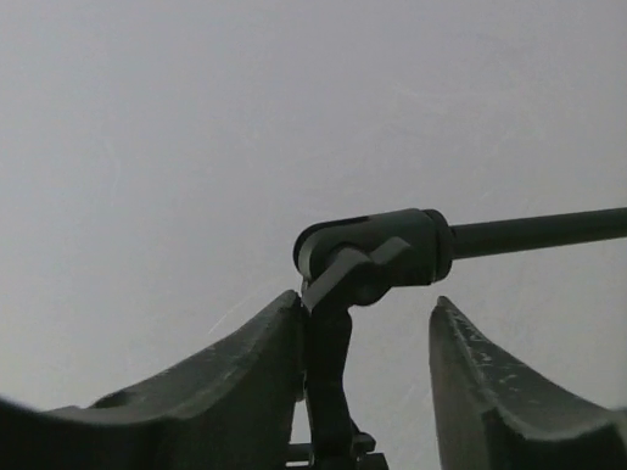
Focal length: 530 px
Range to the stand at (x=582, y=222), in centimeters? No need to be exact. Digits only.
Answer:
15
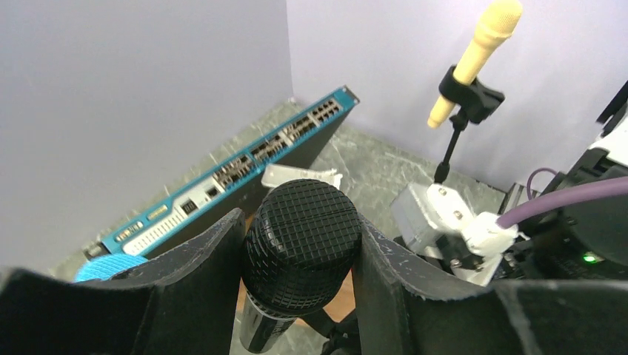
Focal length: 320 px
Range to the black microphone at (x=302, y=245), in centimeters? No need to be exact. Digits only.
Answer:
10
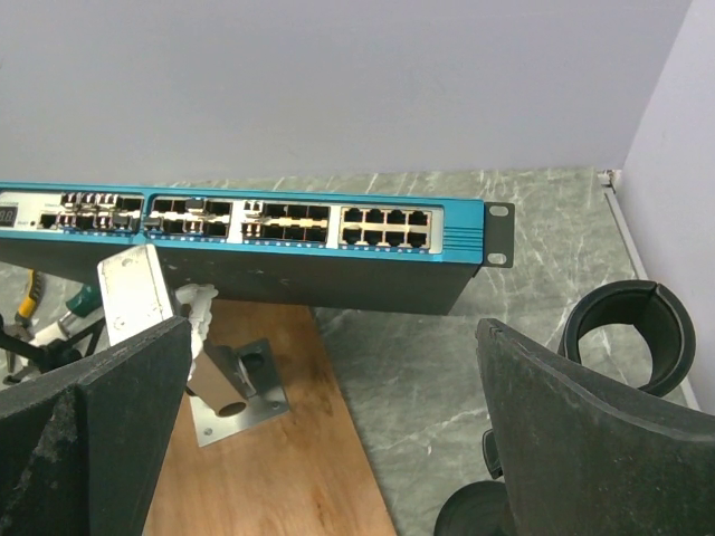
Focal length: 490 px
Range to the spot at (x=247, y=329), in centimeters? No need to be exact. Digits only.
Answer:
59
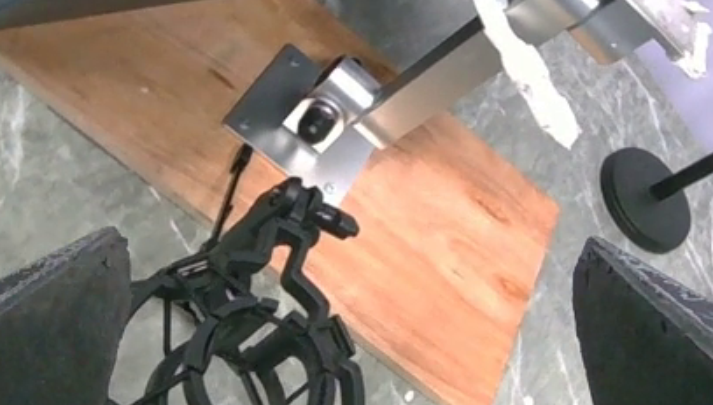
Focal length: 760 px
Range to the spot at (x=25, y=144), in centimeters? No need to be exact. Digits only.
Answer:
46
